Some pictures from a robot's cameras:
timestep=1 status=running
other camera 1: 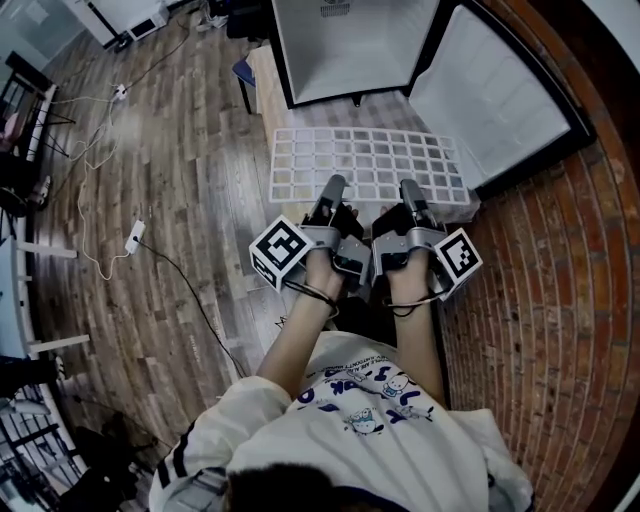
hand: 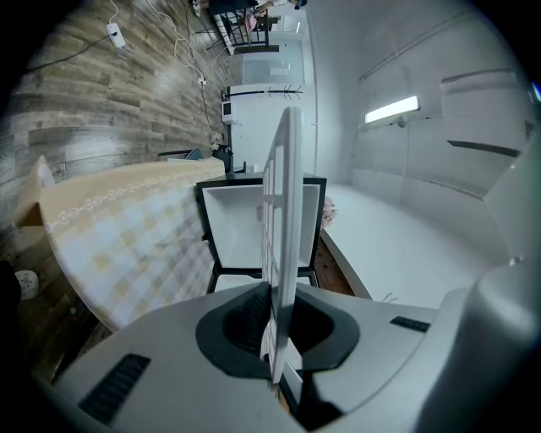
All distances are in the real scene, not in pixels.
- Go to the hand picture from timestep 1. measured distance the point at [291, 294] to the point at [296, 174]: 2.7 in
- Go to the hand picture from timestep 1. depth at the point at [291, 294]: 2.8 in
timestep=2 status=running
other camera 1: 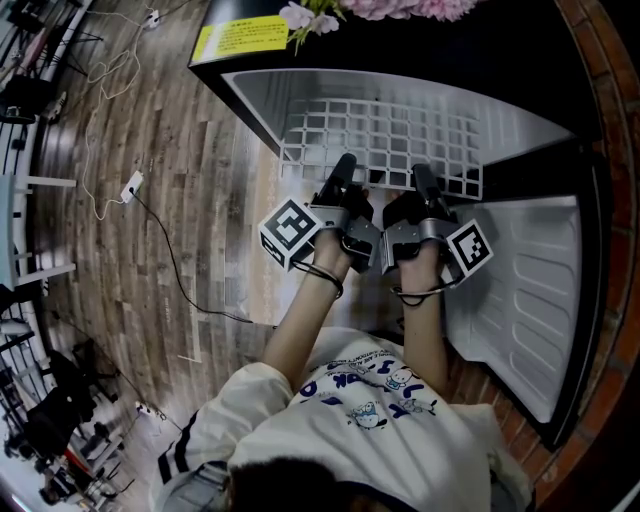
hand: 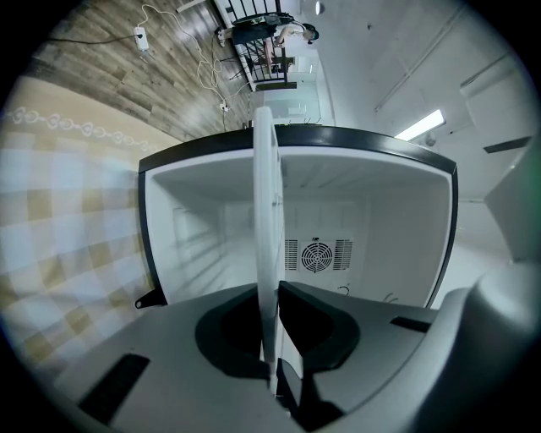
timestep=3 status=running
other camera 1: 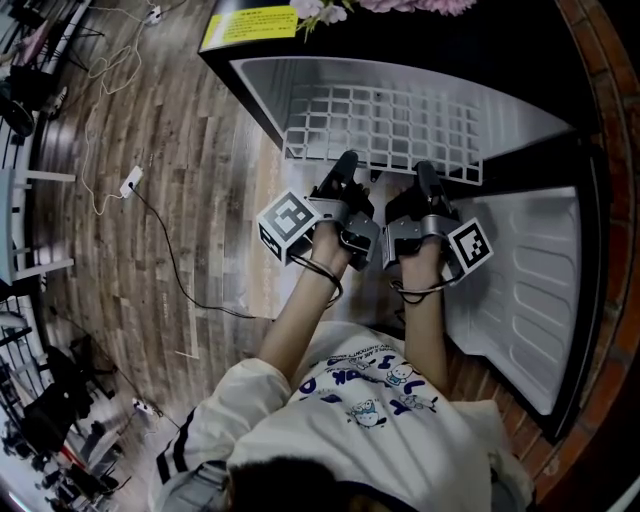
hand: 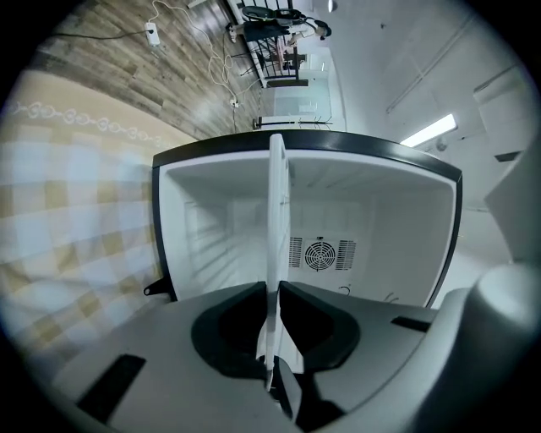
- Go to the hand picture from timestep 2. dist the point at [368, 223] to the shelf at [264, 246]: 10.8 in
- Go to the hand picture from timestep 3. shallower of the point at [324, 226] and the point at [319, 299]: the point at [319, 299]
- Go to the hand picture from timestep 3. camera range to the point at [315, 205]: 10.4 in
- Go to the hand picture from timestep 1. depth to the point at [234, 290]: 3.2 in
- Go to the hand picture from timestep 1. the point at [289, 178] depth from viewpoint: 2.4 in
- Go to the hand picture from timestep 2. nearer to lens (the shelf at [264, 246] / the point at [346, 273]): the shelf at [264, 246]
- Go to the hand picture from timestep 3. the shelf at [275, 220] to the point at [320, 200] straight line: 7.7 in
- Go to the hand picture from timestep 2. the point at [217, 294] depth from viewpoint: 2.8 in
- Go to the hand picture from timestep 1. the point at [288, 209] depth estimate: 2.5 in
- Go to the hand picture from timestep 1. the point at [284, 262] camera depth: 2.7 in
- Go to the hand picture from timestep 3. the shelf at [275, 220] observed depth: 3.8 in
